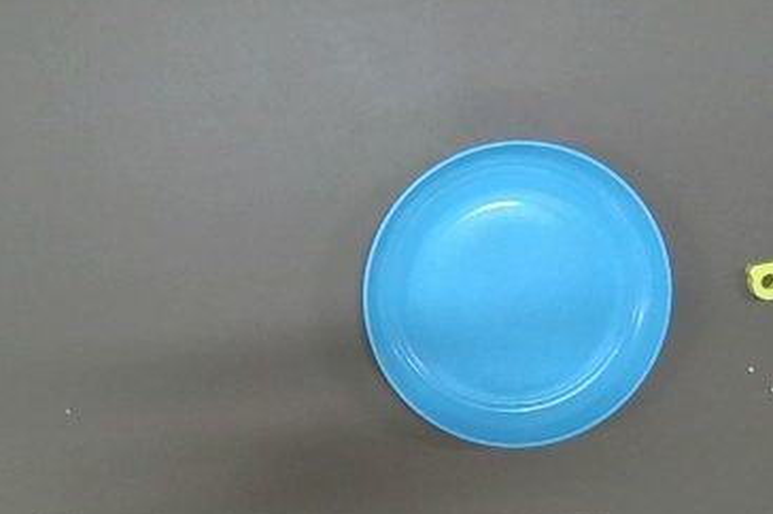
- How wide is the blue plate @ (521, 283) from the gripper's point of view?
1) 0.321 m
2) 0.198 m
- 2
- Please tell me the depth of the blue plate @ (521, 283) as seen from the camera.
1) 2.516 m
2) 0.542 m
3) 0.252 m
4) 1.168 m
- 2
